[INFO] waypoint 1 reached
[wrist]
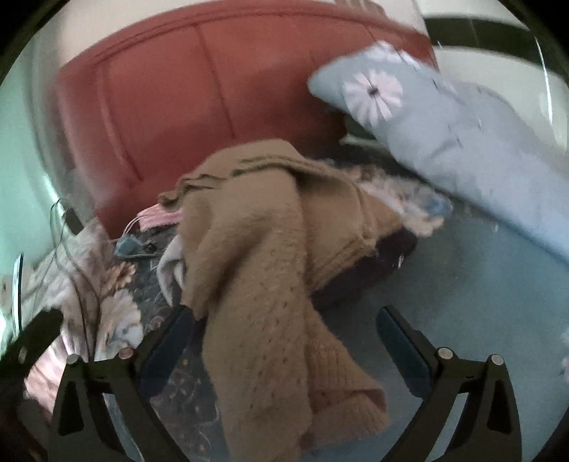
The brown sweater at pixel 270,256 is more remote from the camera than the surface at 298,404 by 3.1 centimetres.
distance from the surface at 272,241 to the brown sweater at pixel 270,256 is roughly 0.8 centimetres
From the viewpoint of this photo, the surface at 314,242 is 12.8 centimetres away.
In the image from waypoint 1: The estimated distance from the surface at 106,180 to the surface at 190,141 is 23.7 centimetres.
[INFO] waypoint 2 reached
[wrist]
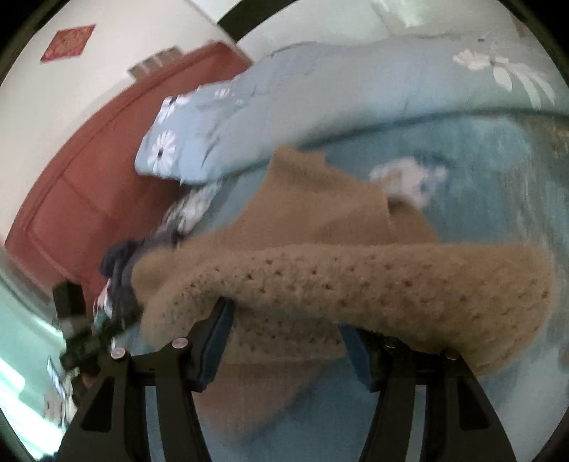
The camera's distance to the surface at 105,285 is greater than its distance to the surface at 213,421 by 47.8 centimetres.
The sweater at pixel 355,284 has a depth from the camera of 8.1 centimetres.
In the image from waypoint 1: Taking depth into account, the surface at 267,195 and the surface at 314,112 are 55.1 centimetres apart.
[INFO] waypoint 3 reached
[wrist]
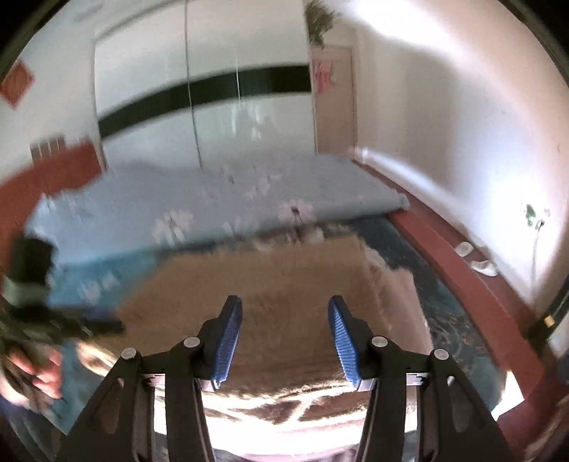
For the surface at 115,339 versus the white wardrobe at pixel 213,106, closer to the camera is the surface at 115,339.
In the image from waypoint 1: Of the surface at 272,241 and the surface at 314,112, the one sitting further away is the surface at 314,112.
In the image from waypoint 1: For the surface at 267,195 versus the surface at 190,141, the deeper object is the surface at 190,141.
